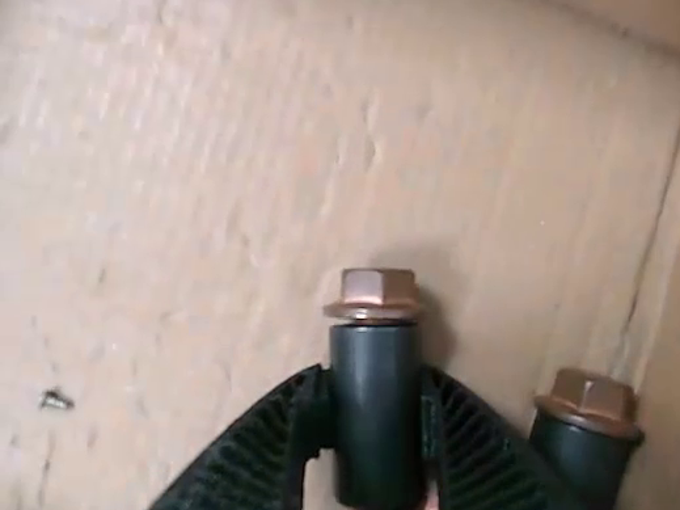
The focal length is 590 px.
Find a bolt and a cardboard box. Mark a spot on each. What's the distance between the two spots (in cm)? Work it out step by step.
Bolt: at (590, 400), depth ≈ 11.4 cm
Cardboard box: at (600, 202), depth ≈ 12.7 cm
Offset in the image plane ≈ 4.1 cm
Depth offset = 12.7 − 11.4 = 1.3 cm
Total distance = √(offset in the image plane² + depth offset²) = √(4.1² + 1.3²) = 4.3 cm
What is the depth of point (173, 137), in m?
0.125
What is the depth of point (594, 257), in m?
0.127
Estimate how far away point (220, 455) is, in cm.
10.0
